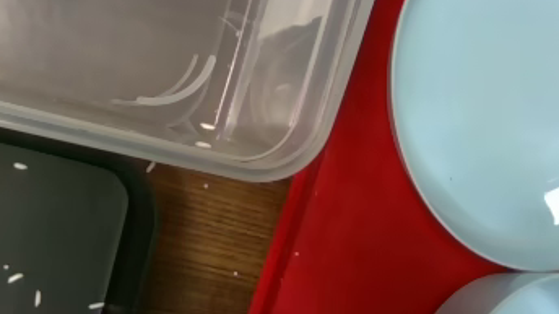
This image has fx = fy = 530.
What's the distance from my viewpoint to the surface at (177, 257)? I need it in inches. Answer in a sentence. The distance between the camera and the surface at (177, 257) comes out to 9 inches.
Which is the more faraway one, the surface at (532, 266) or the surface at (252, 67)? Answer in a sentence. In terms of distance to the camera, between the surface at (532, 266) and the surface at (252, 67) the larger belongs to the surface at (532, 266).
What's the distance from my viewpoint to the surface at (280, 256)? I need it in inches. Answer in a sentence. From where the picture was taken, the surface at (280, 256) is about 10 inches away.
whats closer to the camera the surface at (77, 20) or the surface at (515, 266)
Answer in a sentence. Between the surface at (77, 20) and the surface at (515, 266), the one that comes first in depth is the surface at (77, 20).
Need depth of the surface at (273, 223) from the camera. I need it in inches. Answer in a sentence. From where the picture was taken, the surface at (273, 223) is about 10 inches away.
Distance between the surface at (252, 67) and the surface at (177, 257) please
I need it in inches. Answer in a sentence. The estimated distance from the surface at (177, 257) to the surface at (252, 67) is 4 inches.
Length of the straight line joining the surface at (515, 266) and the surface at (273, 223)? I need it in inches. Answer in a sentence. The straight-line distance between the surface at (515, 266) and the surface at (273, 223) is 5 inches.
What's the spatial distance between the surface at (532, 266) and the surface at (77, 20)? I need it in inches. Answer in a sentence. The direct distance between the surface at (532, 266) and the surface at (77, 20) works out to 10 inches.
